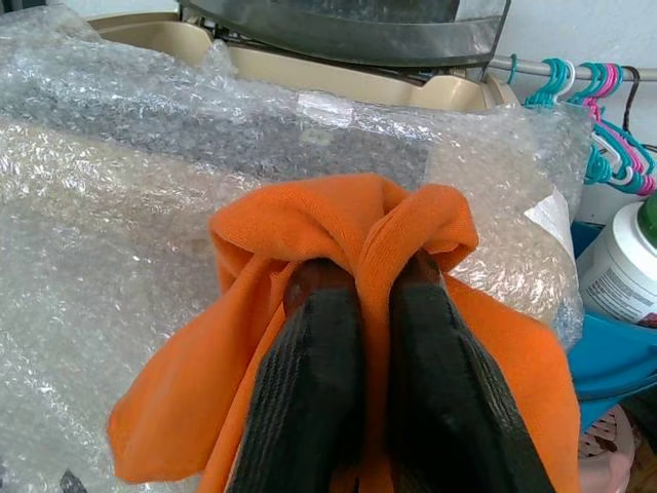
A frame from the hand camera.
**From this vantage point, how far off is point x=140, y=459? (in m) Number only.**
0.119

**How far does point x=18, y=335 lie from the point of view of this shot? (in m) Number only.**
0.286

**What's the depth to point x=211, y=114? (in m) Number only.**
0.257

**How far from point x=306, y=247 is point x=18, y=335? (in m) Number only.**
0.297

